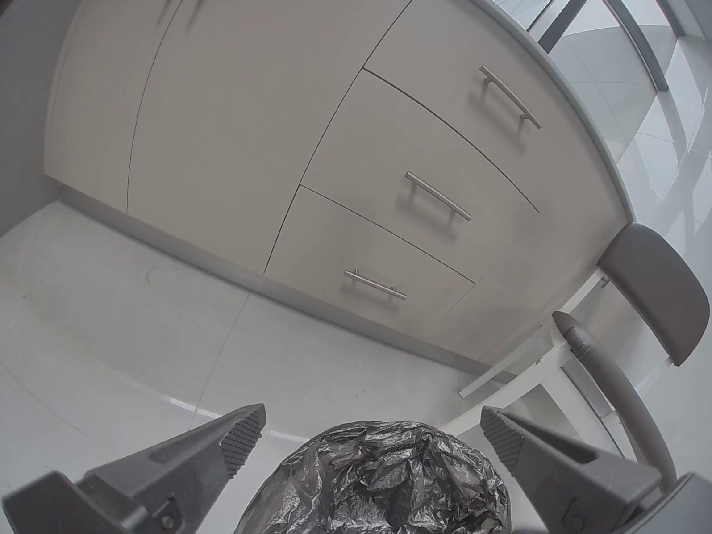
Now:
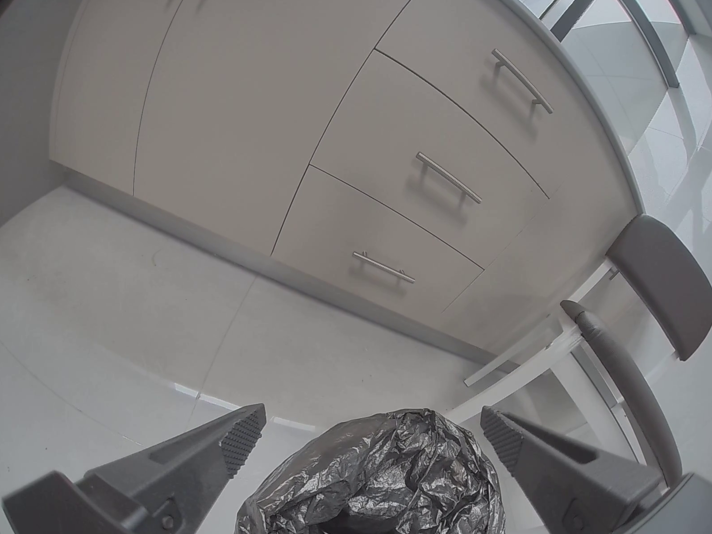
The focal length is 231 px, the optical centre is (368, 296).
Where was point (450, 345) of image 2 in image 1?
[444, 357]
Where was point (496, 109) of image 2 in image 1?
[484, 125]
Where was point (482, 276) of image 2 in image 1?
[473, 290]
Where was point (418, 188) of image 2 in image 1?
[407, 207]
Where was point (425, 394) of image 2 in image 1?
[419, 408]
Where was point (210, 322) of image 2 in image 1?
[204, 340]
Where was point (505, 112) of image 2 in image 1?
[493, 128]
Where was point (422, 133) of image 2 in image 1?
[411, 152]
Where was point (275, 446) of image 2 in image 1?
[270, 464]
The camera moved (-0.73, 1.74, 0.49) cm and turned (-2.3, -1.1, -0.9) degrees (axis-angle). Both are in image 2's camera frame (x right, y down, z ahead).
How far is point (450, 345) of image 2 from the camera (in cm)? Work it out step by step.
Match in image 1: (444, 357)
Lens distortion: small
Corrected for the turn = (444, 357) rotated by (2.3, 1.1, 0.9) degrees = (447, 349)
Shift in y = 349 - 345 = 4 px, too small to triangulate
Depth ≈ 79.1 cm
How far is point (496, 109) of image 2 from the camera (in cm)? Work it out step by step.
Match in image 1: (484, 125)
Lens distortion: too large to triangulate
Depth ≈ 29.7 cm
